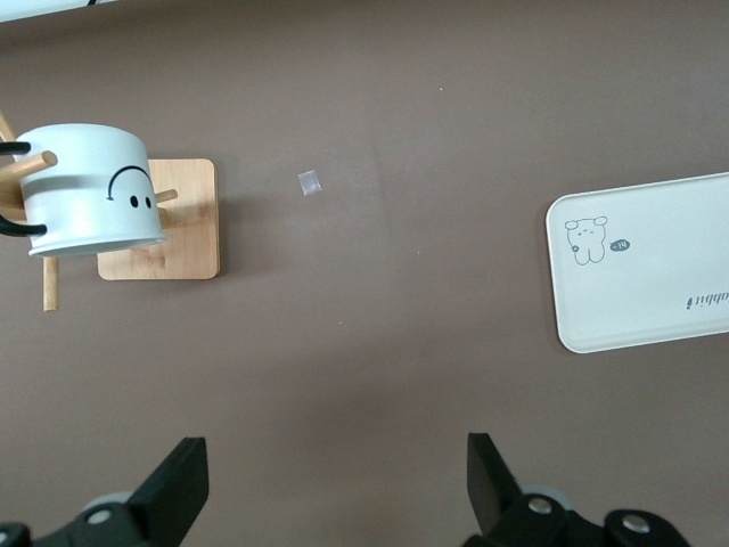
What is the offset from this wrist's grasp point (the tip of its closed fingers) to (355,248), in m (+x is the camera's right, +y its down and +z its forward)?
(-0.006, -0.103, 0.437)

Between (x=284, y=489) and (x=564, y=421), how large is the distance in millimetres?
409

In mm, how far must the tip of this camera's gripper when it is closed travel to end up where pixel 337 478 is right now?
509

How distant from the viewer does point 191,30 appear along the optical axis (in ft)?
1.900

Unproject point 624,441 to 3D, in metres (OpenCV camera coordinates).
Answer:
(0.367, 0.233, 0.625)

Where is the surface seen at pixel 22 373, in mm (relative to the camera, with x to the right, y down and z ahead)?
(-479, 131, 606)

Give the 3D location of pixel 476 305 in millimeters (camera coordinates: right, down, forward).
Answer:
(150, 38, 609)

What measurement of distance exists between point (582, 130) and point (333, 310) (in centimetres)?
41.8

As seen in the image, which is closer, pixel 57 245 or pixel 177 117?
pixel 57 245

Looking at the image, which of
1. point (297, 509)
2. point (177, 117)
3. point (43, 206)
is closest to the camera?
point (43, 206)

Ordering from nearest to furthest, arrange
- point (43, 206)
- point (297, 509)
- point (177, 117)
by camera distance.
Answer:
point (43, 206) → point (177, 117) → point (297, 509)

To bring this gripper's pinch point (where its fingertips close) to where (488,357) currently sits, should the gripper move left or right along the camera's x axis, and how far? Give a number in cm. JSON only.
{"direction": "right", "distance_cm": 17.7}

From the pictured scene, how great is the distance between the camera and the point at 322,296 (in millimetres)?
605

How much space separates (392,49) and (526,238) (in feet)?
1.024

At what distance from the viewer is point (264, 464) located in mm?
619

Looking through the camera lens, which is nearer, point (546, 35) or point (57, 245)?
point (57, 245)

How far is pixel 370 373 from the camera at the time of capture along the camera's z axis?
0.613 meters

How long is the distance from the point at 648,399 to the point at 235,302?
1.959 feet

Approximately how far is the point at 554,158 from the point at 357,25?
31.9cm

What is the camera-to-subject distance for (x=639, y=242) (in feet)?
1.985

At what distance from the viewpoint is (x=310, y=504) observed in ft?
2.047

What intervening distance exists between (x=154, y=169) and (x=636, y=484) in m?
0.805

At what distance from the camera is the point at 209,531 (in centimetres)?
62.4

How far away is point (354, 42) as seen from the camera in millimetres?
584

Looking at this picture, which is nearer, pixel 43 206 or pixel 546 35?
pixel 43 206

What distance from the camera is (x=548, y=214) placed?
599mm

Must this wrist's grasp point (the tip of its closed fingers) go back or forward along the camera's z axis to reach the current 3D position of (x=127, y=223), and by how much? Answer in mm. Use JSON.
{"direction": "forward", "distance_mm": 174}
